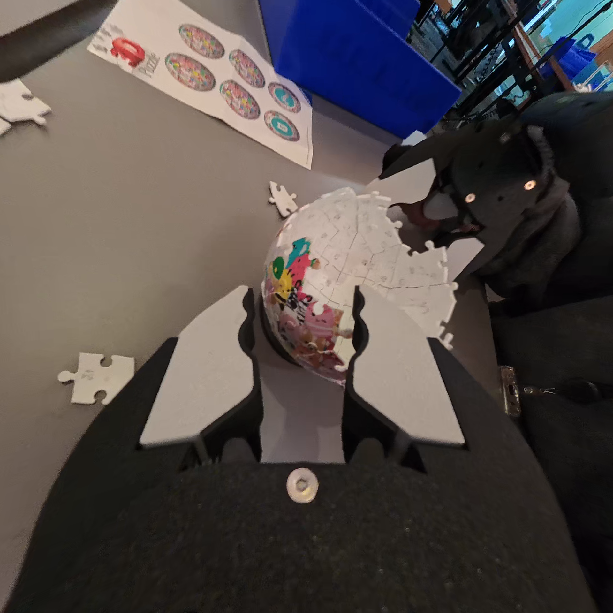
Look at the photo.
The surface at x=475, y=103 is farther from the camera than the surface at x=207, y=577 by 296 cm.
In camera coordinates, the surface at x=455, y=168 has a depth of 19 cm.
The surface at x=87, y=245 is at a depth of 16 cm.
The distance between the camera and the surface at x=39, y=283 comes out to 15 cm.
